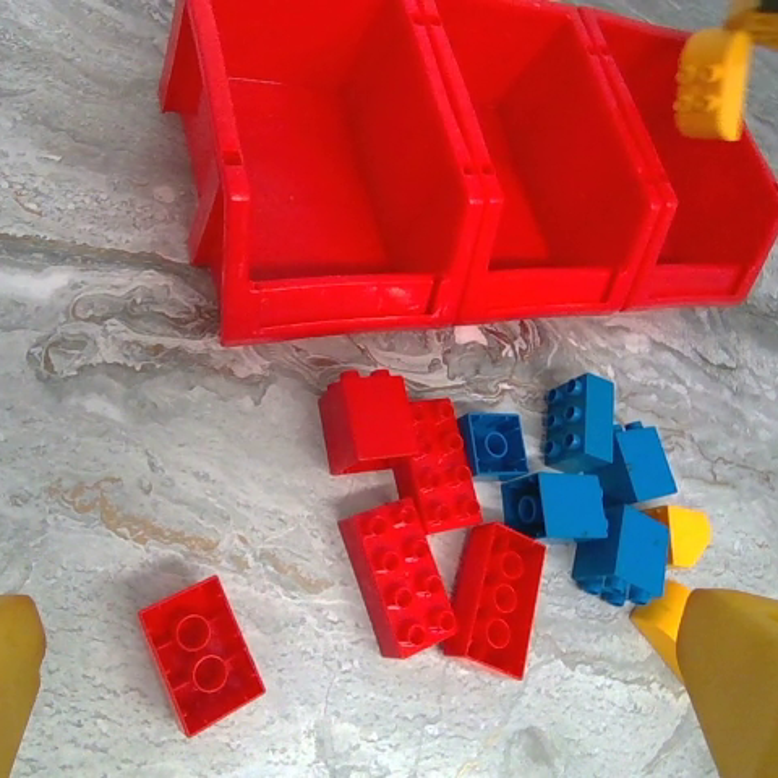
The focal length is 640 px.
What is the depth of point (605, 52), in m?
0.371
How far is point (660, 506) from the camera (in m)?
0.343
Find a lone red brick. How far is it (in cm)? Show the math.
Location: (198, 654)
Opposite edges: (175, 595), (226, 715)
Apparent size = sqrt((226 - 175)^2 + (715 - 595)^2) = 130 px
Real size: about 4.7 cm
Distance = focal length * real size / apparent size = 640 * 4.7 / 130 = 23.1 cm
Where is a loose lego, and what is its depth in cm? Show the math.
Location: (397, 574)
Opposite edges: (375, 509), (423, 648)
Apparent size = sqrt((423 - 375)^2 + (648 - 509)^2) = 147 px
Real size: about 6.2 cm
Distance = focal length * real size / apparent size = 640 * 6.2 / 147 = 27.0 cm
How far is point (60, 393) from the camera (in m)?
0.266
